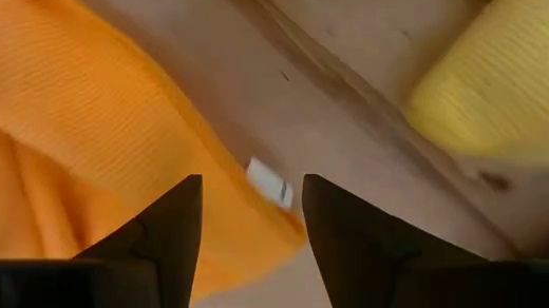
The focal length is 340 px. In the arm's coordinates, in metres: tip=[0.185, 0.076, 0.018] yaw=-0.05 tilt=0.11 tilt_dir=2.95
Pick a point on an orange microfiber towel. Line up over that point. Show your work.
Orange microfiber towel: pixel (49, 131)
Going straight down, the gripper lands at: (262, 140)
Offset right in the image ≈ -0.081 m
Offset up in the image ≈ 0.010 m
Image right, in the arm's axes = (cos(yaw), sin(yaw)) = (cos(-0.05), sin(-0.05)) = (0.999, -0.050)
Image up, in the arm's axes = (-sin(yaw), cos(yaw)) = (0.050, 0.999)
Move = offset right × image right + offset up × image up = -0.081 × (0.999, -0.050) + 0.010 × (0.050, 0.999) = (-0.080, 0.014) m
New position = tip + move = (0.185, 0.076) + (-0.080, 0.014) = (0.105, 0.090) m
Distance to move = √((-0.080)² + 0.014²) = 0.081 m
Already lined up (within 0.02 m)? 0.081 ≥ 0.02, so no
